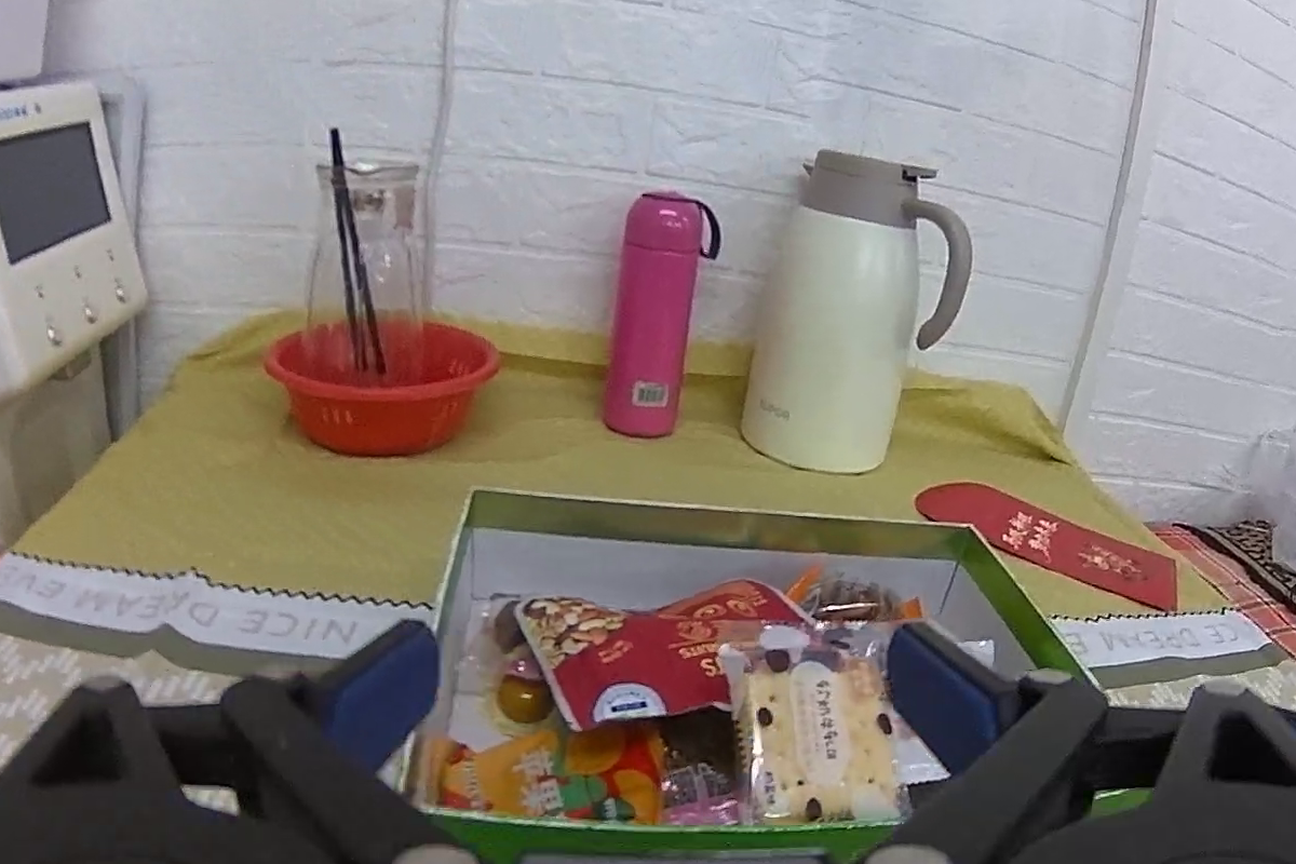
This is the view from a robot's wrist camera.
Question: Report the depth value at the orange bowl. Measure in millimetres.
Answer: about 521 mm

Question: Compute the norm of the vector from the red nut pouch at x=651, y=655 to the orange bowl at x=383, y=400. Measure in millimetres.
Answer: about 299 mm

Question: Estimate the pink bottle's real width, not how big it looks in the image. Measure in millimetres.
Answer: about 63 mm

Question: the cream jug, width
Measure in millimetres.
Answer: about 150 mm

